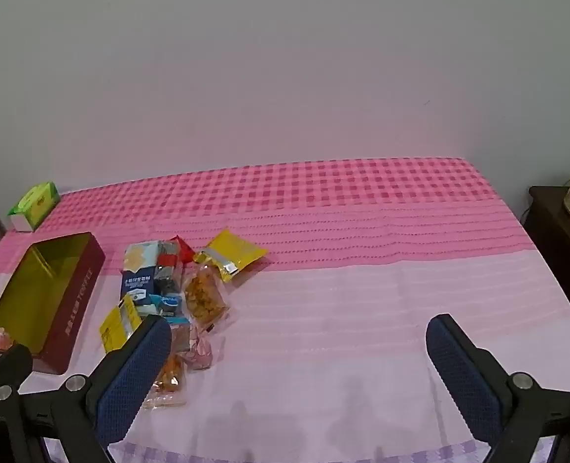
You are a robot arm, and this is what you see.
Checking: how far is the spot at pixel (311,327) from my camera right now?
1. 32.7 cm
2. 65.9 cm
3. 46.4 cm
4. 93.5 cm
1. 32.7 cm
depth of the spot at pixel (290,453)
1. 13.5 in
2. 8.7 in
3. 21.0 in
2. 8.7 in
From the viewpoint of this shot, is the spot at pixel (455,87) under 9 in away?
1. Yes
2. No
2. No
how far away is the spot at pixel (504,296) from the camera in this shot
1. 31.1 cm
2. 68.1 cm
1. 31.1 cm
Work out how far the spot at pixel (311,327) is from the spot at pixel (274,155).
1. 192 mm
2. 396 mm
2. 396 mm
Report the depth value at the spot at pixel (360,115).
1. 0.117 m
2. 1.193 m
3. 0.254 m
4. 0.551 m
4. 0.551 m
